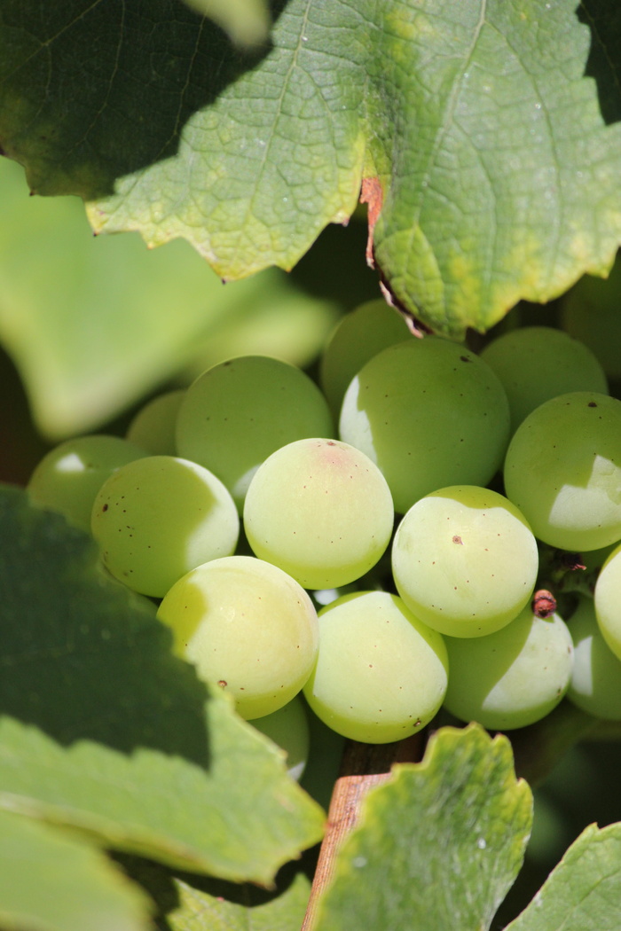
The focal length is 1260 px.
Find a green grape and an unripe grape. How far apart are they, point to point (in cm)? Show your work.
Green grape: pixel (428, 418), depth ~ 11.4 cm
Unripe grape: pixel (245, 630), depth ~ 10.2 cm
Offset across the image ~ 2.4 cm
Depth offset = 11.4 - 10.2 = 1.2 cm
Distance = sqrt(offset across the image**2 + depth offset**2) = sqrt(2.4**2 + 1.2**2) = 2.7 cm
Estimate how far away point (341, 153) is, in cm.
11.8
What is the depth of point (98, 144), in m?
0.117
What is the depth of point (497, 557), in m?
0.106
